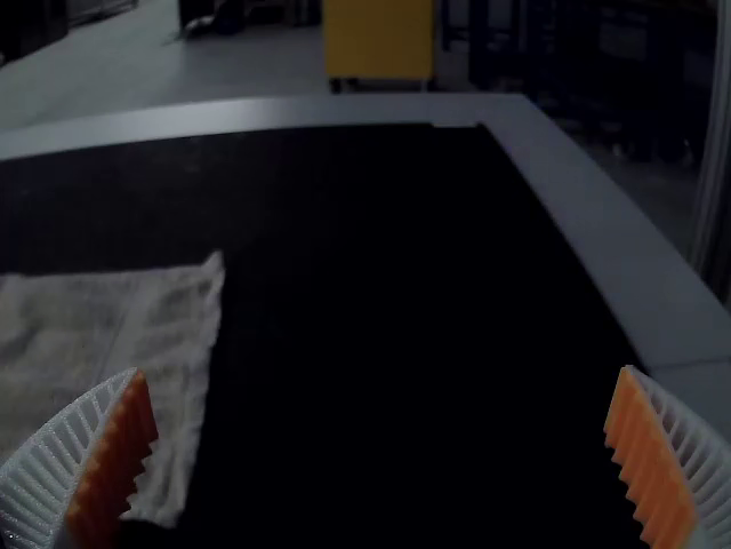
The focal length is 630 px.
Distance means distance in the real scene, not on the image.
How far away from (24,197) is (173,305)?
0.414 metres

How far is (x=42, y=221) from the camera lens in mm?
638

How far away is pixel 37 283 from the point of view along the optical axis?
1.626 feet

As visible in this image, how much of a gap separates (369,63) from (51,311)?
3.344 meters

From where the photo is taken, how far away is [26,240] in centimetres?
59.3

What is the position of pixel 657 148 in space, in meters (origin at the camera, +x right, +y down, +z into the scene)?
(1.504, -0.744, 2.958)

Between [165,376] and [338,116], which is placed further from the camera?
[338,116]

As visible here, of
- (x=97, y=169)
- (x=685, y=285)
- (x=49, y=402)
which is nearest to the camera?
(x=49, y=402)

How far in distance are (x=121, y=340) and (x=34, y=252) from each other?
227 mm

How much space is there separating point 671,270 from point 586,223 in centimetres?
11.6

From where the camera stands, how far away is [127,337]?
0.436 metres

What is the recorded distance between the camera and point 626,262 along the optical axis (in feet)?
1.810

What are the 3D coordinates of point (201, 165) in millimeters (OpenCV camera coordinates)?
(-221, -158, 770)

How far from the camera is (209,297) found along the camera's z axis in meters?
0.483

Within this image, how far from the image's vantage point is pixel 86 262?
0.545 m

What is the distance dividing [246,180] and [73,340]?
13.45 inches

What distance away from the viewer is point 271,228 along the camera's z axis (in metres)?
0.601

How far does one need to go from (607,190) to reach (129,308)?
1.797 ft

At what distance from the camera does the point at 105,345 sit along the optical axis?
428 millimetres

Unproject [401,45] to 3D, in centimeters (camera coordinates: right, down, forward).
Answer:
(15.9, -140.7, 341.1)

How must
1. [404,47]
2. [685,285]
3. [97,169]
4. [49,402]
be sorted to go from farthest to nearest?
[404,47], [97,169], [685,285], [49,402]

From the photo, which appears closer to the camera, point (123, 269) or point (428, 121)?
point (123, 269)
